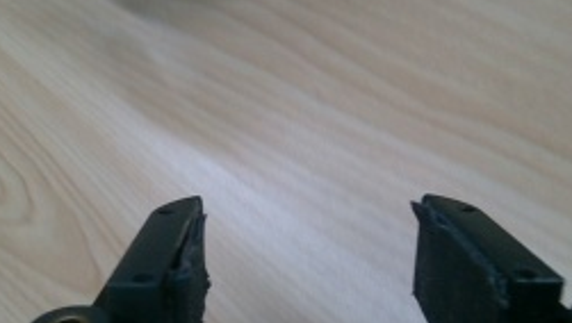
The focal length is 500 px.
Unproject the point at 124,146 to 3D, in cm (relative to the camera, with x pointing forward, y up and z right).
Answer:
(17.6, 0.5, -5.8)

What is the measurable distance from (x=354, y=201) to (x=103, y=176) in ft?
0.279

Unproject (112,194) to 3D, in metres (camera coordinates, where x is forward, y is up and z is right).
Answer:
(0.163, -0.011, -0.058)

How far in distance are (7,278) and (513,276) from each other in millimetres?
140

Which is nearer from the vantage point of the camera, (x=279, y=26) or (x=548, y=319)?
(x=548, y=319)

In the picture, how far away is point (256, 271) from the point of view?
0.144 m

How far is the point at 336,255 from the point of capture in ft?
0.481

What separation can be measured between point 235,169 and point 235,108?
0.029 meters

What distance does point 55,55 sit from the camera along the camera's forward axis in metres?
0.208

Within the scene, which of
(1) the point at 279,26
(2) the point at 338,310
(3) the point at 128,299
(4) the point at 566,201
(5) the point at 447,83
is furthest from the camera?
(1) the point at 279,26

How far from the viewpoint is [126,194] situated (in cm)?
16.3

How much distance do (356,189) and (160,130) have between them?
0.242ft

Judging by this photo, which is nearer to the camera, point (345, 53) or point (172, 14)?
point (345, 53)

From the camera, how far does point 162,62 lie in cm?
20.3

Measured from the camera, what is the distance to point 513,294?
0.067 metres

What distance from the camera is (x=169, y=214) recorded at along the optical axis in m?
0.090

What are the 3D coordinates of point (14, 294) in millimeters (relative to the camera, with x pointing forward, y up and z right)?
(141, -40, -80)

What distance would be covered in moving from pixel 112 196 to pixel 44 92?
64mm

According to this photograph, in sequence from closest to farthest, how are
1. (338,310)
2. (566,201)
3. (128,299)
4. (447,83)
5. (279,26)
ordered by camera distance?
(128,299), (338,310), (566,201), (447,83), (279,26)

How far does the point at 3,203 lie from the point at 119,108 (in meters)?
0.053

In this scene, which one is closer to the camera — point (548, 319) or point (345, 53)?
point (548, 319)

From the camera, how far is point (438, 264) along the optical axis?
8.8cm

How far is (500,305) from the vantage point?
68 mm
